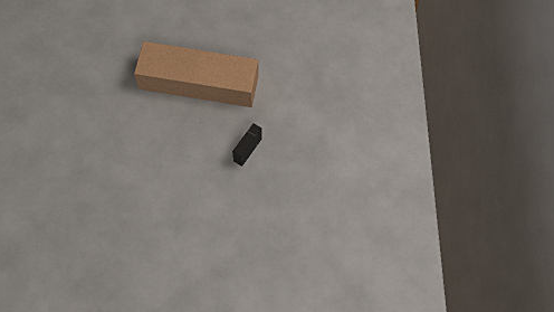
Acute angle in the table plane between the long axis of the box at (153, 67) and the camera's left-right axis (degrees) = 10 deg
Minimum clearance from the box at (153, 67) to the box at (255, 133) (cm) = 5 centimeters
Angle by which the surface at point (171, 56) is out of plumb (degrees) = 90 deg
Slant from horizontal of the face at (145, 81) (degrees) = 89 deg
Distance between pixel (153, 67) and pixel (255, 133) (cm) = 19 centimeters
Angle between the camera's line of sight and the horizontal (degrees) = 66 deg
